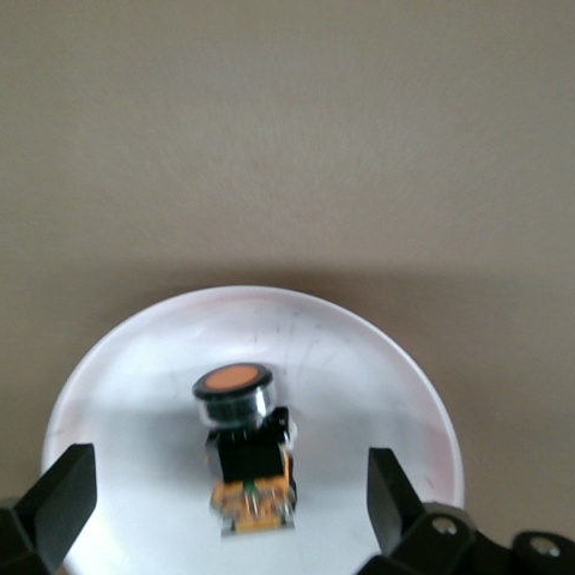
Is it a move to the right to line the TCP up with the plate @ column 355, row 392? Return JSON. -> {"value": true}
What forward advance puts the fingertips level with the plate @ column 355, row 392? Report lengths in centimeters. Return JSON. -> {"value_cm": 5}
